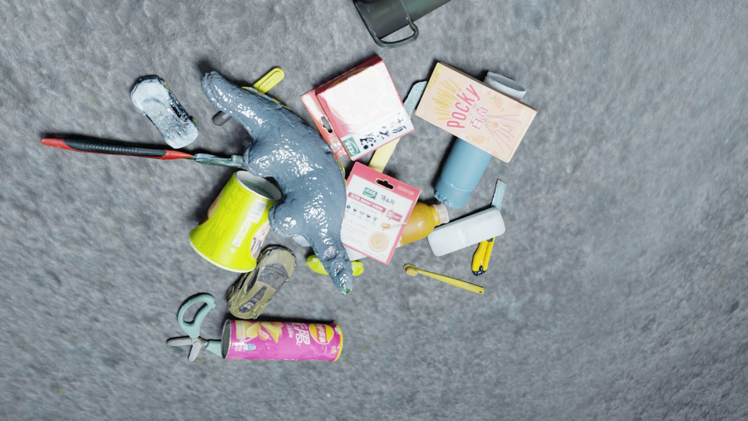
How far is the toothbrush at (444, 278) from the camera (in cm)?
103.1
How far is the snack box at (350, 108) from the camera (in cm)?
76.6
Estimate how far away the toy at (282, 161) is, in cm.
75.9
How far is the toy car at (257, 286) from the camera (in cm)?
92.3
